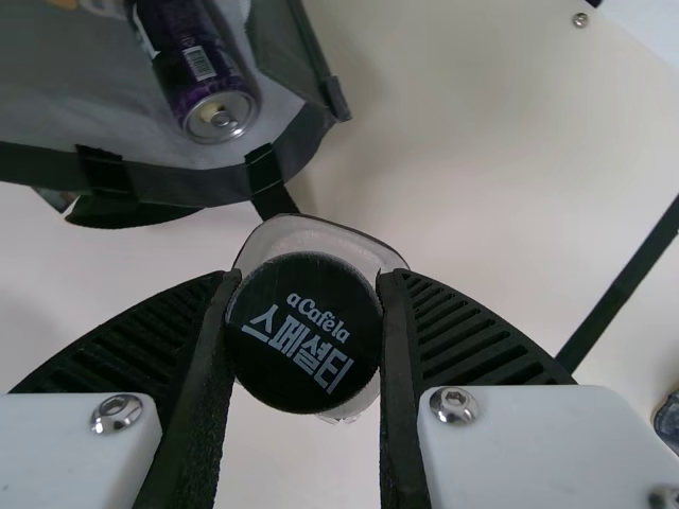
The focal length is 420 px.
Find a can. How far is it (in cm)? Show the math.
Location: (206, 89)
Edges: (158, 80), (226, 48)
Size in pixels = √((226 − 158)² + (80 − 48)²) = 75 px
Physical size ≈ 5.1 cm
Depth = focal length × physical size / size in pixels = 420 × 5.1 / 75 = 28.6 cm
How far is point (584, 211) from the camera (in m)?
0.351
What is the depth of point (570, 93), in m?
0.359
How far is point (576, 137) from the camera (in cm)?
35.6
